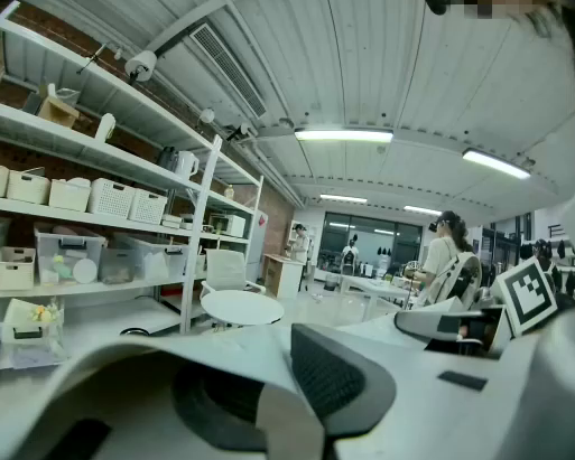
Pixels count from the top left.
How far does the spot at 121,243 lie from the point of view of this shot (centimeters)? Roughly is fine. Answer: 99
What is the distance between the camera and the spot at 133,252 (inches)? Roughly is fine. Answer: 35
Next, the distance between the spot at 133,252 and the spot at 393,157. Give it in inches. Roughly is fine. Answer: 144
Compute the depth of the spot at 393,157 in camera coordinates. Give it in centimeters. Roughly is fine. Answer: 260
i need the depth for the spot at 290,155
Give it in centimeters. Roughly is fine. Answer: 337
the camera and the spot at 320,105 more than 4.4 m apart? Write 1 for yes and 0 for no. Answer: 0
